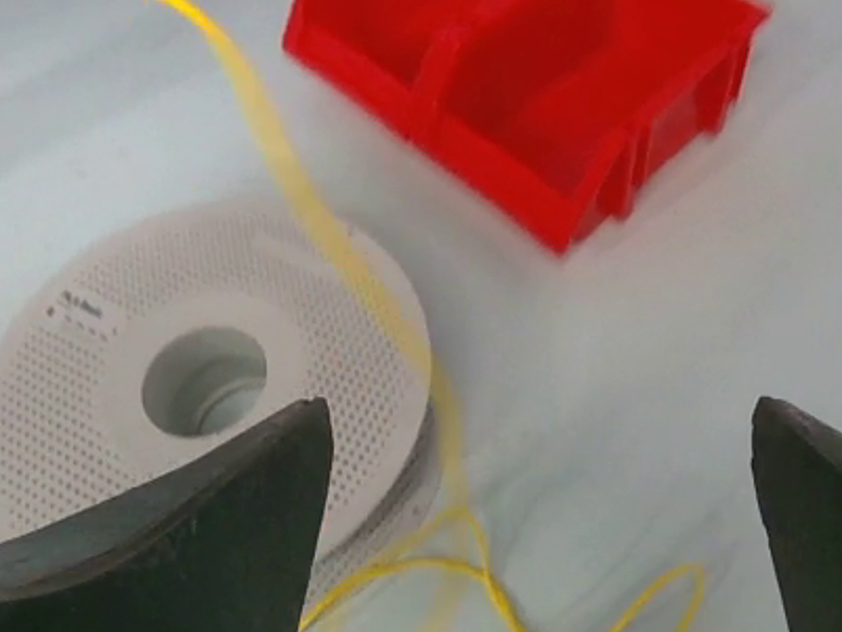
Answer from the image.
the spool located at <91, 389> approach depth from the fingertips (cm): 12.2
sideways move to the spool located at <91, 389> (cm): left 19.8
